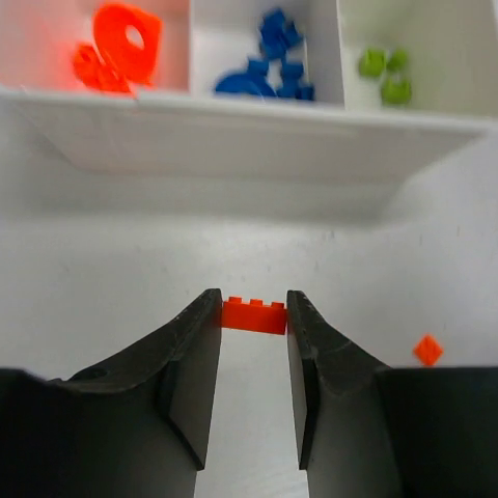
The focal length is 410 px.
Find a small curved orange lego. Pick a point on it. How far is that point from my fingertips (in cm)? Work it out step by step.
Where the fingertips would meet: at (260, 299), depth ~ 14.9 cm
Small curved orange lego: at (254, 316), depth ~ 14.4 cm
Forward = object depth - fingertip depth = 14.4 - 14.9 = -0.5 cm
Right of the fingertips ~ -0.2 cm
Down from the fingertips ~ 0.6 cm
Total distance = sqrt(forward**2 + right**2 + down**2) = sqrt((-0.5)**2 + (-0.2)**2 + 0.6**2) = 0.8 cm
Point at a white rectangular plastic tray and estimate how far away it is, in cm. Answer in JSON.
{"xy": [177, 129], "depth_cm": 20.3}
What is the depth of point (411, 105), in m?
0.308
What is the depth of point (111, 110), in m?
0.183
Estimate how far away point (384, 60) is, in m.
0.307
